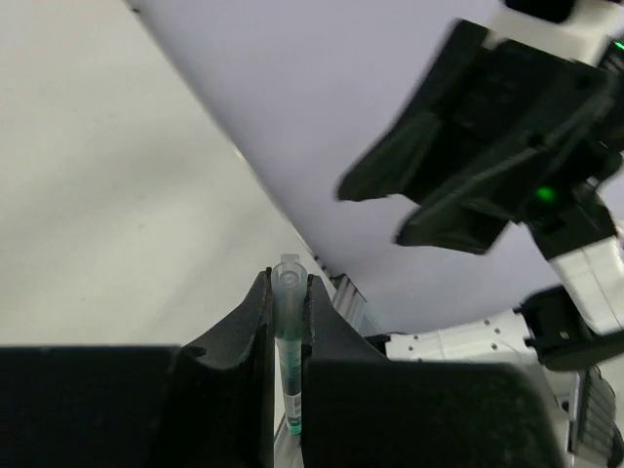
depth at pixel 499,355: 49.5 centimetres.
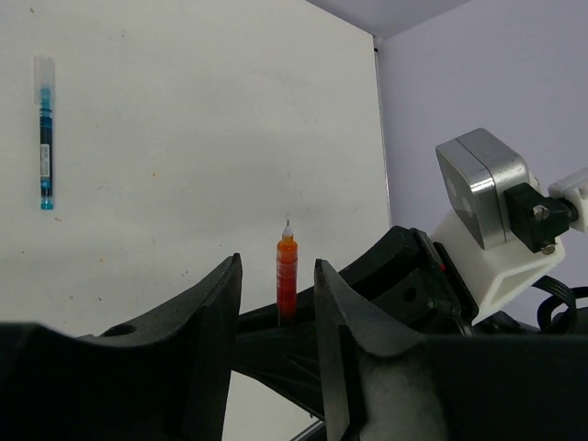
depth at pixel 28,253: 32.0 centimetres.
